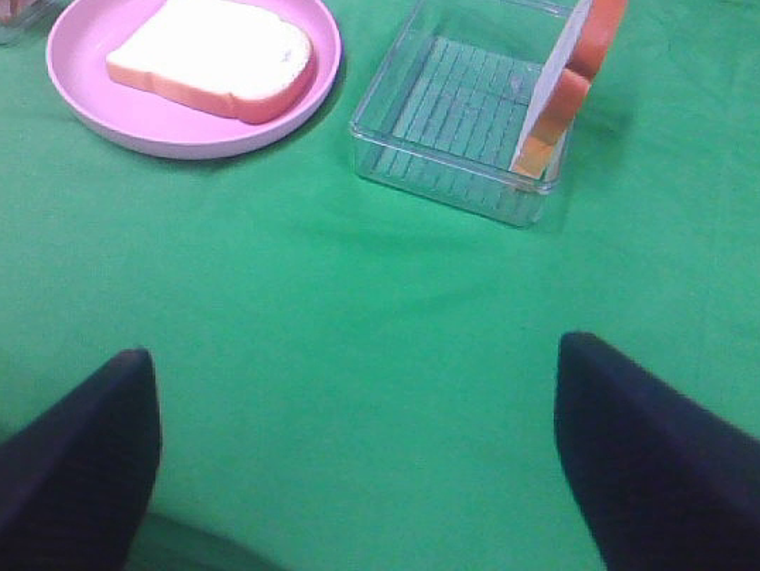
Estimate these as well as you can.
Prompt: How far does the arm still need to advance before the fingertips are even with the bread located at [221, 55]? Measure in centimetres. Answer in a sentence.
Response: In the pointing direction, the distance still to close between the jaws and the bread located at [221, 55] is 40.5 centimetres.

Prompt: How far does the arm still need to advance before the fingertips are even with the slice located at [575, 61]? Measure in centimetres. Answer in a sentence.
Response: In the pointing direction, the distance still to close between the jaws and the slice located at [575, 61] is 29.7 centimetres.

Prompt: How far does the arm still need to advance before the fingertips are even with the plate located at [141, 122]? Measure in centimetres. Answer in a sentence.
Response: In the pointing direction, the distance still to close between the jaws and the plate located at [141, 122] is 37.7 centimetres.

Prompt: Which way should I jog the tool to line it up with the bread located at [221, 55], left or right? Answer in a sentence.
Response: To reach the bread located at [221, 55], the hand has to go left.

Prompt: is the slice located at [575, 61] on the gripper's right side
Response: yes

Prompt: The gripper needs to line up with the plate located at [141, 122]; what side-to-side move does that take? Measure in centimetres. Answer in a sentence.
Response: To line the gripper up with the plate located at [141, 122], it needs to move 13.3 centimetres to the left.

